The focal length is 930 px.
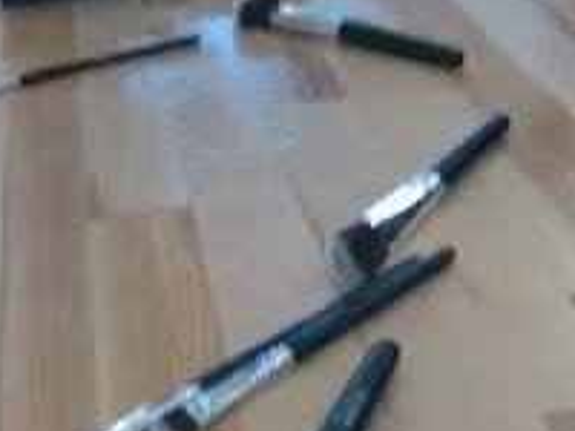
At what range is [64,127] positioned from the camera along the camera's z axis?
0.46 metres

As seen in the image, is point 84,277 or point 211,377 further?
point 84,277

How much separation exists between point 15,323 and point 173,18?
28.6cm

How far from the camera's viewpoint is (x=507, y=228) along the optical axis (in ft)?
1.22

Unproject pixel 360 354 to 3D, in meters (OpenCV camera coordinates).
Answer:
(0.023, 0.046, 0.310)

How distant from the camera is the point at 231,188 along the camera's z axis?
15.82 inches

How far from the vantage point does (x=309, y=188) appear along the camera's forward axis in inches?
15.74

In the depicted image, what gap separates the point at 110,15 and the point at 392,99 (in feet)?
0.67

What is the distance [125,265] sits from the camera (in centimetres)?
35.7

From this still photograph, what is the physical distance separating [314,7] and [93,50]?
13.4 centimetres

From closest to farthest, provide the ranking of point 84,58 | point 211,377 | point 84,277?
point 211,377 → point 84,277 → point 84,58

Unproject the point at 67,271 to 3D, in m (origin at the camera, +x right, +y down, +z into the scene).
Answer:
(-0.086, 0.022, 0.354)

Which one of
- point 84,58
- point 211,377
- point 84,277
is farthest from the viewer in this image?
point 84,58

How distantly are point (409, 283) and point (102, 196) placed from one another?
14.1 cm

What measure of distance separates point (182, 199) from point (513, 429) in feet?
0.57

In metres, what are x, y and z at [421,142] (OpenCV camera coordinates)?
(0.057, -0.031, 0.430)

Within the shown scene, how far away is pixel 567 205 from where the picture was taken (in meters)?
0.38

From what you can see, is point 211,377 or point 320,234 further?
point 320,234

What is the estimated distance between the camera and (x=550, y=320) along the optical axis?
324mm

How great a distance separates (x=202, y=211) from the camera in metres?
0.39

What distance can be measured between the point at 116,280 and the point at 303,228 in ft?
0.25

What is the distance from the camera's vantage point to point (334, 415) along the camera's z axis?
277 mm
